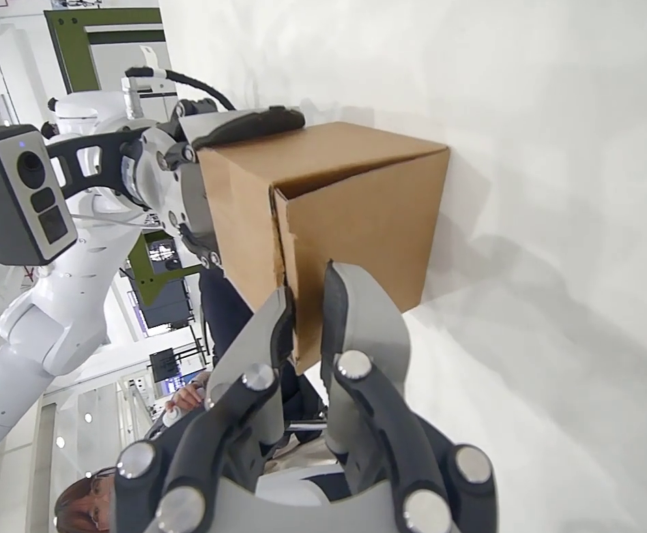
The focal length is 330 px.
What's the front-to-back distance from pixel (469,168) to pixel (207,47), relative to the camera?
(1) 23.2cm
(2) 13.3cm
1
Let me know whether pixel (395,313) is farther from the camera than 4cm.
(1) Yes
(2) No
1
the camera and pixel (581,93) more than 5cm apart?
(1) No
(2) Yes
2
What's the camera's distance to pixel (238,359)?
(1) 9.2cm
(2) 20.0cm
1
